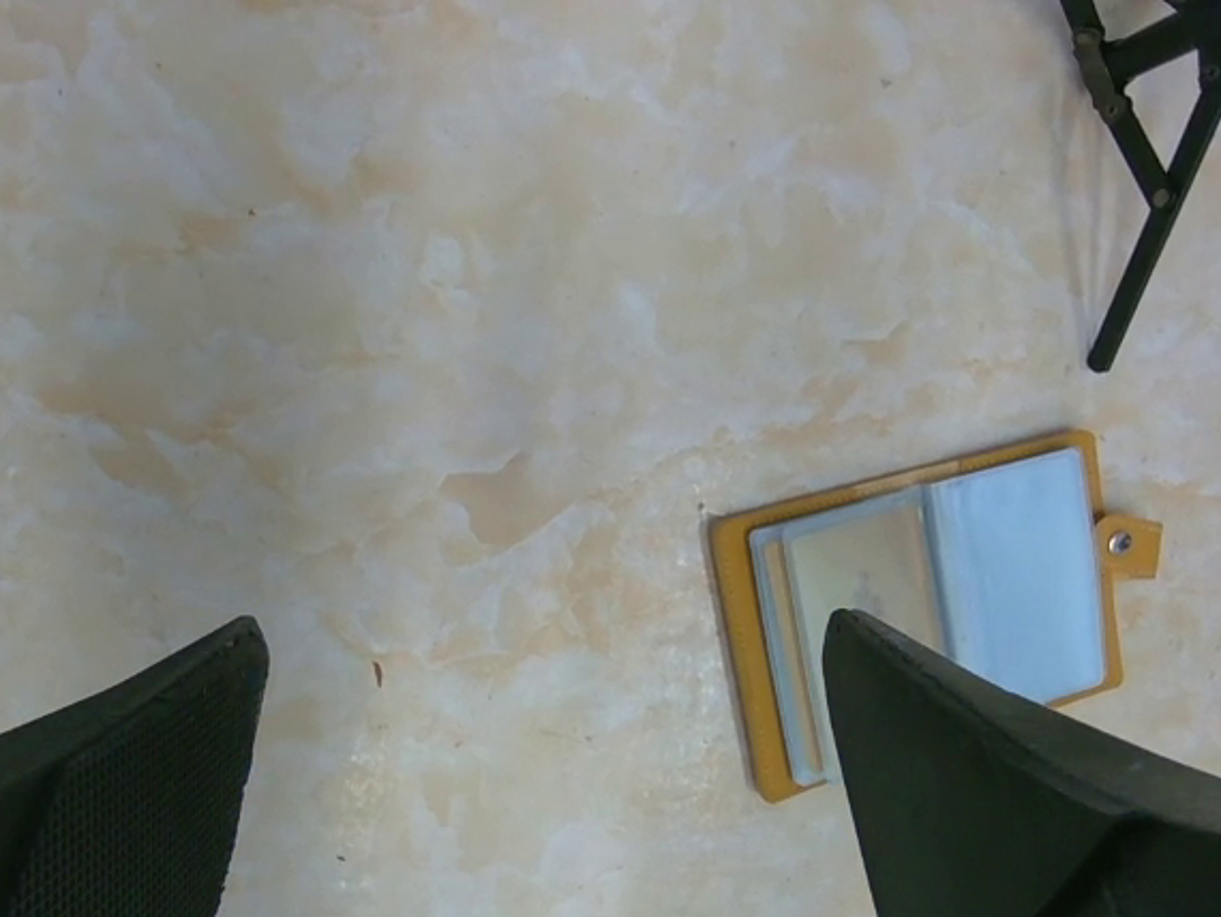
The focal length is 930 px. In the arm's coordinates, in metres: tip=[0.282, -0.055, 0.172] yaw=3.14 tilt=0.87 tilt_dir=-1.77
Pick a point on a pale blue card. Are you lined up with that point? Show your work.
Pale blue card: at (1018, 566)
Spot straight below the gripper: (439, 561)
Offset right in the image ≈ 0.213 m
Offset up in the image ≈ -0.004 m
Image right, in the arm's axes = (cos(yaw), sin(yaw)) = (cos(3.14), sin(3.14)) = (-1.000, 0.002)
Image up, in the arm's axes = (-sin(yaw), cos(yaw)) = (-0.002, -1.000)
Move = offset right × image right + offset up × image up = 0.213 × (-1.000, 0.002) + (-0.004) × (-0.002, -1.000) = (-0.213, 0.004) m
New position = tip + move = (0.282, -0.055) + (-0.213, 0.004) = (0.069, -0.051) m
Length of the move = √((-0.213)² + 0.004²) = 0.213 m
Lined up (within 0.02 m)? 0.213 ≥ 0.02, so no
